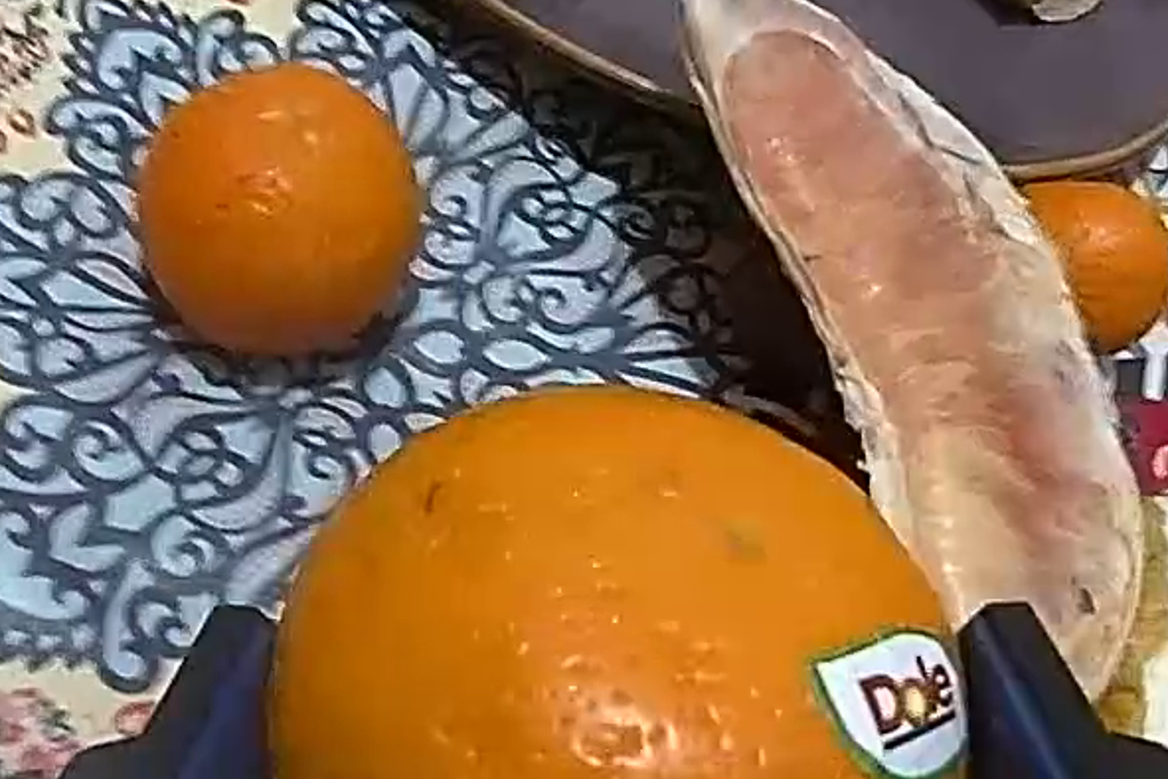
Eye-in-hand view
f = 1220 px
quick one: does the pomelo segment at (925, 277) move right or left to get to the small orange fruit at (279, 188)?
left
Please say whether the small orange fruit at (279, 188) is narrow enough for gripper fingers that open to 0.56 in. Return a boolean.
false
